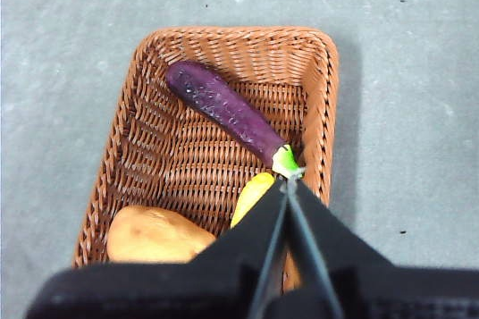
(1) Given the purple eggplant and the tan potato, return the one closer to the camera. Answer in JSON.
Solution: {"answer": "tan potato"}
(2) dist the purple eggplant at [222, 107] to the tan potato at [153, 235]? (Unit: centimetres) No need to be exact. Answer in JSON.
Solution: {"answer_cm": 12}
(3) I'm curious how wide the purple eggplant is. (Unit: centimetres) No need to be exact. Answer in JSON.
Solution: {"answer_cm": 3}
